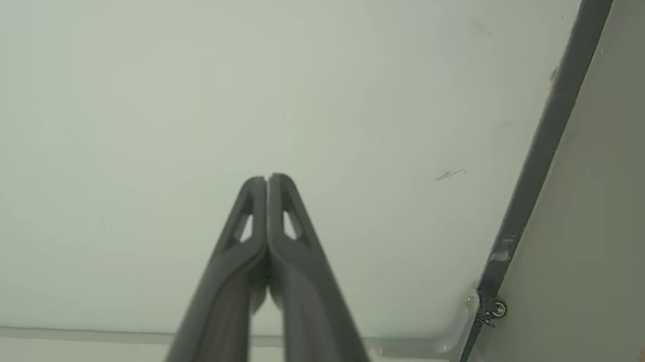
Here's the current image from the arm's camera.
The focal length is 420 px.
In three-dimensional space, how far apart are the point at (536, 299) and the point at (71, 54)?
98.1 centimeters.

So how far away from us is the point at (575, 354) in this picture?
79.9 centimeters.

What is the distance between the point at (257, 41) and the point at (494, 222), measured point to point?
61.1 centimeters.

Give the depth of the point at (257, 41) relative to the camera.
67.1 centimeters.

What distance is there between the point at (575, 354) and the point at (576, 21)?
55.6 centimeters.

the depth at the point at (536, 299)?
90.9 centimeters.

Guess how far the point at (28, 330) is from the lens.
95.0 centimeters.

